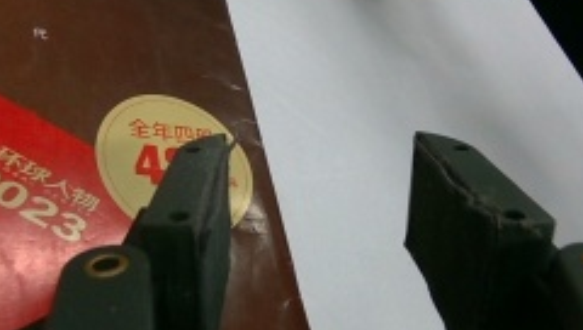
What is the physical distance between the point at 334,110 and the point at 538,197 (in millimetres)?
159

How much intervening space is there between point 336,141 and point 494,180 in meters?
0.12

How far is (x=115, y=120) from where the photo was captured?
134 mm

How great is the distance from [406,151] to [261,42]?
80 millimetres

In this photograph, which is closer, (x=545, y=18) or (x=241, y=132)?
(x=241, y=132)

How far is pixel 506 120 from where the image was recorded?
0.33 meters

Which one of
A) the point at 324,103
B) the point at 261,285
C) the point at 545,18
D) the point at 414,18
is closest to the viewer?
the point at 261,285

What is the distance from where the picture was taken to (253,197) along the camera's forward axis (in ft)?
0.49

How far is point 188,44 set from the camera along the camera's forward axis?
16.5cm

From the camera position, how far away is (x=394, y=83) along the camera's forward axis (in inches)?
10.08

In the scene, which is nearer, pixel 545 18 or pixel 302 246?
pixel 302 246

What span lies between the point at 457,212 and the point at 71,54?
0.343 feet

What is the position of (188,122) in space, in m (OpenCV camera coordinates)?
(-0.029, -0.012, 0.149)

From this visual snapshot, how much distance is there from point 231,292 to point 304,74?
105 millimetres

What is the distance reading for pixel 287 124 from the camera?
18.4 cm

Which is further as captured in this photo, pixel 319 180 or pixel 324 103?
pixel 324 103

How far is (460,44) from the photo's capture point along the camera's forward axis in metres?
0.35

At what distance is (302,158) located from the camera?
7.09 inches

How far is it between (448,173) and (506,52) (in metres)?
0.37

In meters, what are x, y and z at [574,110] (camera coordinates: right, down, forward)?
(0.245, -0.048, 0.459)

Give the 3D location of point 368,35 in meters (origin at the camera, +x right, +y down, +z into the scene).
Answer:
(0.039, -0.066, 0.264)

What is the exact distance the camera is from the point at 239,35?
19.2 centimetres

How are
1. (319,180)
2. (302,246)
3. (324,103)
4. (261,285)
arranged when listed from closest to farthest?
(261,285) → (302,246) → (319,180) → (324,103)
